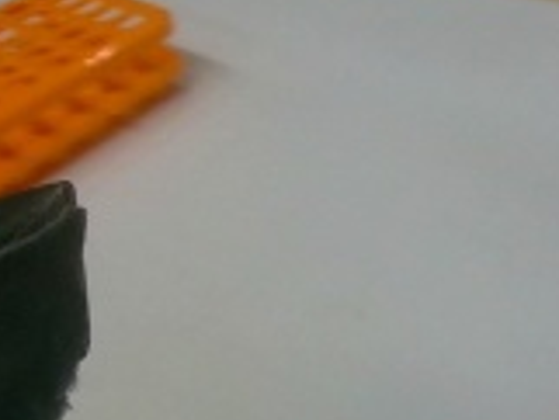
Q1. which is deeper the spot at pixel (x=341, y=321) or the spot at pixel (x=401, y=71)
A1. The spot at pixel (x=401, y=71).

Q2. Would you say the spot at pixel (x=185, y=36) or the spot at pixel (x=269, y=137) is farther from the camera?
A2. The spot at pixel (x=185, y=36).

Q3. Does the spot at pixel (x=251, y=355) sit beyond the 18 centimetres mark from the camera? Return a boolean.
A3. True

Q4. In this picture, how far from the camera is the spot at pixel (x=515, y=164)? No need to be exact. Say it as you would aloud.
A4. Thirty-three centimetres.

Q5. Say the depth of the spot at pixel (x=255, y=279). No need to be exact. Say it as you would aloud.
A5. Thirty-two centimetres.

